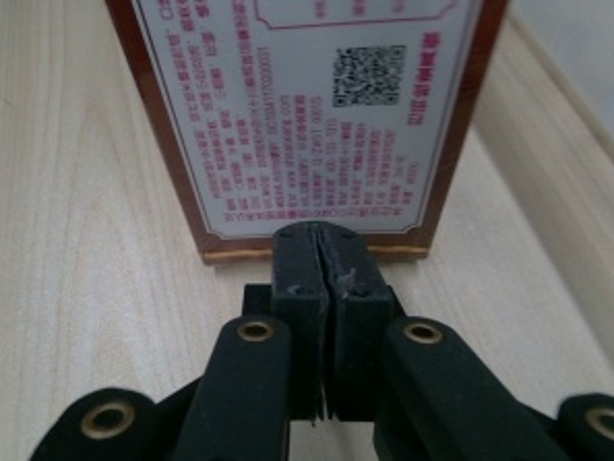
Input: is point (296, 257) behind point (156, 302) depth-wise
Return a boolean.
Output: false
Input: Measure how far point (193, 197) and point (139, 379) are from each other. (Unit: cm) Number only.
Output: 5.4
Input: Depth to point (25, 149), please. (Unit: cm) Number only.
Output: 14.3
Input: Work out how far point (588, 29) is from the camera's viewpoint. (Unit: cm) Number only.
Output: 12.9
Input: Answer this for the image: point (137, 67) closer to the camera than point (139, 379)? Return a boolean.
Output: true
Input: I'm checking: point (193, 197) further than 17 centimeters from the camera? Return a boolean.
Output: false
